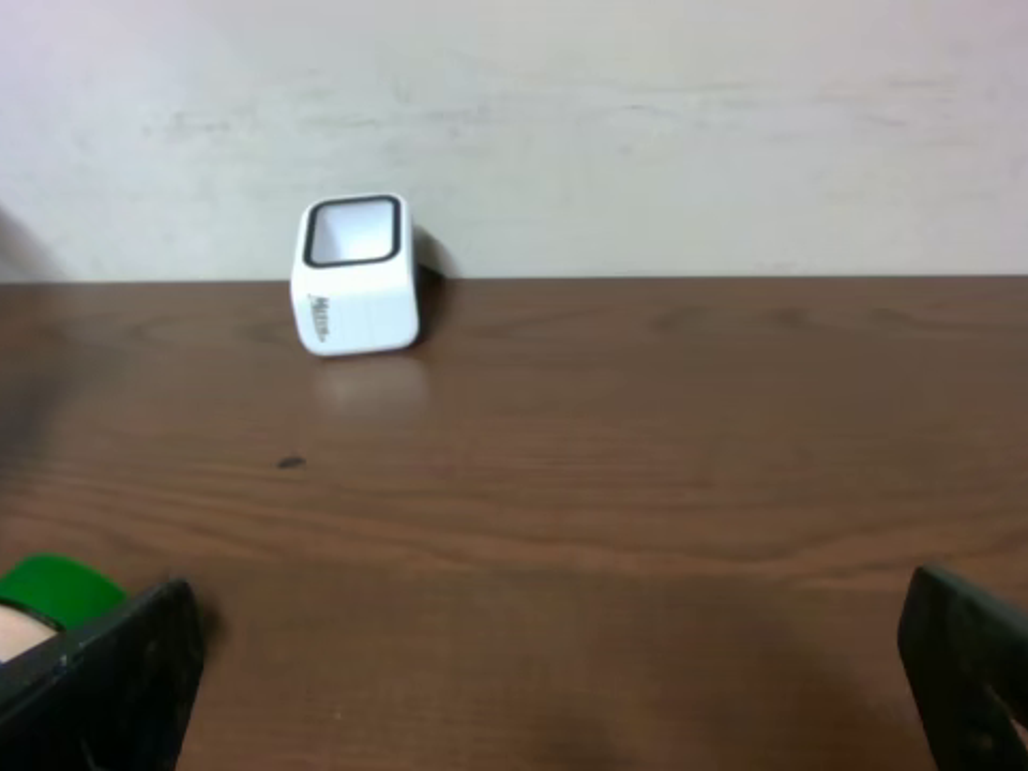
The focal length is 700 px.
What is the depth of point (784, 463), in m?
0.379
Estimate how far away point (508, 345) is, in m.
0.516
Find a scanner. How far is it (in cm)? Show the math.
Location: (354, 273)
Opposite edges: (290, 281), (418, 269)
Span in the image = sqrt((418 - 290)**2 + (281 - 269)**2) = 129 px
Physical span ~ 9.1 cm
Depth = focal length * physical span / span in the image = 700 * 9.1 / 129 = 49.4 cm
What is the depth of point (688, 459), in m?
0.389
